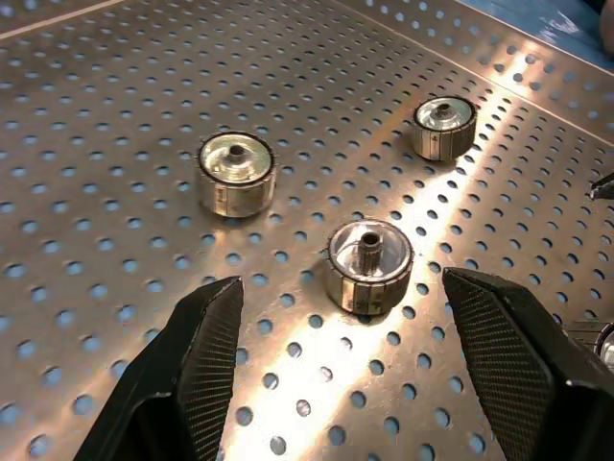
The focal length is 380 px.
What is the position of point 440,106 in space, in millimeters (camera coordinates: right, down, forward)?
(85, -82, 244)

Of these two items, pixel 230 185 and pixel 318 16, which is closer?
pixel 230 185

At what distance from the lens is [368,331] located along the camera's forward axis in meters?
0.18

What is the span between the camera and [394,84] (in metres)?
0.29

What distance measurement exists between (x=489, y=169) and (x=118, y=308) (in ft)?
0.79

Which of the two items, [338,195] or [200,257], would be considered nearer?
[200,257]

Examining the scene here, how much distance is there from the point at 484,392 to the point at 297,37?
0.30 m

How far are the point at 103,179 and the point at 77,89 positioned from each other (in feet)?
0.27

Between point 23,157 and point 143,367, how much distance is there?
0.648 feet

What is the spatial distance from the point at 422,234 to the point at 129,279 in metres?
0.16

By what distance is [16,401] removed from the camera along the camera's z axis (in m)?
0.14

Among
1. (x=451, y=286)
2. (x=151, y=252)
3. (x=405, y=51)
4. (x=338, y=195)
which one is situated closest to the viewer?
(x=451, y=286)

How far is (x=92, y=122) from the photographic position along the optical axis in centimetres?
22.3

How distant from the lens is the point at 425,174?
0.24 metres

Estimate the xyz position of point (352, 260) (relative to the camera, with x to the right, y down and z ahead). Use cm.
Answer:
(2.0, 1.3, 17.2)

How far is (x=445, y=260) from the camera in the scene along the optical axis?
20.6cm

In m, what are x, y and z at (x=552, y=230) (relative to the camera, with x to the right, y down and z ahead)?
(0.151, -0.001, 0.234)

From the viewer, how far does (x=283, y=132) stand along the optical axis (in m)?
0.24

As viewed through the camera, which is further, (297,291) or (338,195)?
(338,195)

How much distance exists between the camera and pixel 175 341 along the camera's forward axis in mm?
71

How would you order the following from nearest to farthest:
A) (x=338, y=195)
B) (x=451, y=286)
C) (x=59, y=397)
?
(x=451, y=286) < (x=59, y=397) < (x=338, y=195)

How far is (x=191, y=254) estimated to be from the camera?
184mm
